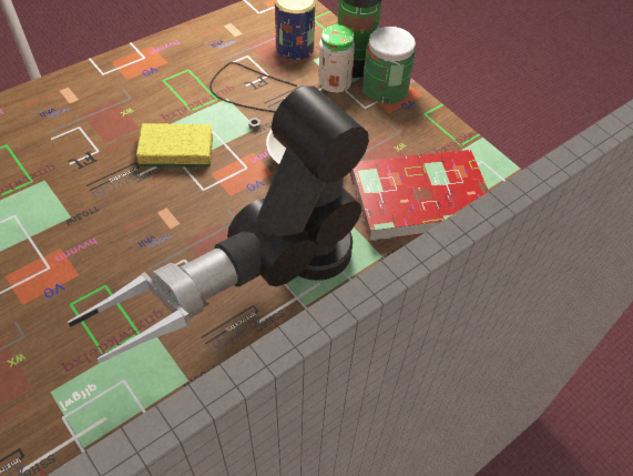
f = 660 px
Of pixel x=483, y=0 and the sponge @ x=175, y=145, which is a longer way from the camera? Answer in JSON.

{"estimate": "pixel x=483, y=0"}

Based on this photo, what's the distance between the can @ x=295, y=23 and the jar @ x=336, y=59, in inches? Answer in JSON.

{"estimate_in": 4.6}

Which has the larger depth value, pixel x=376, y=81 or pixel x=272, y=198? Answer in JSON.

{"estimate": "pixel x=376, y=81"}

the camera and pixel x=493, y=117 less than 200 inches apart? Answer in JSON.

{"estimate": true}

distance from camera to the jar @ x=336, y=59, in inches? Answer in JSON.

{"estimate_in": 45.6}

